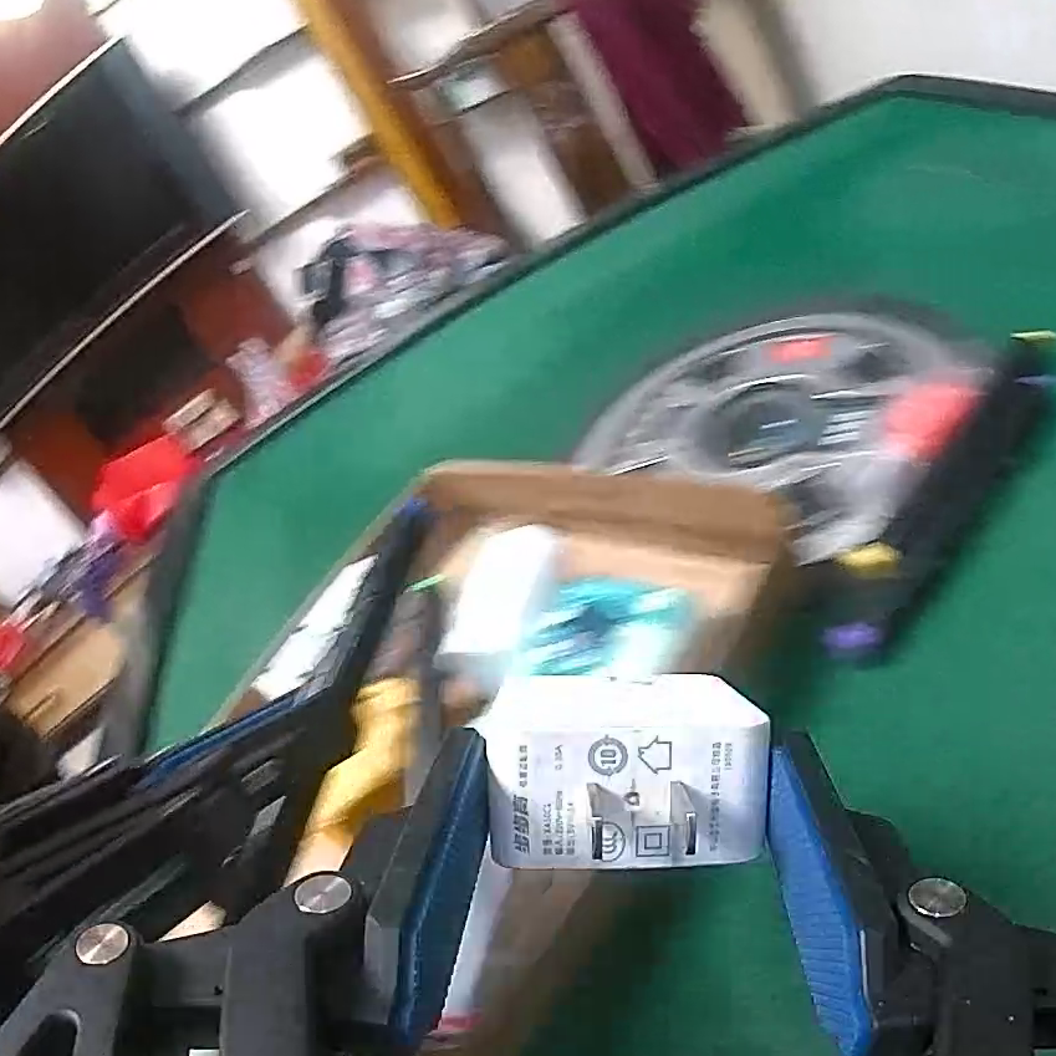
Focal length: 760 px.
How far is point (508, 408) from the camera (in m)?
0.483
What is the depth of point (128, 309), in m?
1.830
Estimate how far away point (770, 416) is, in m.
0.353
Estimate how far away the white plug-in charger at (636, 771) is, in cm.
10.7
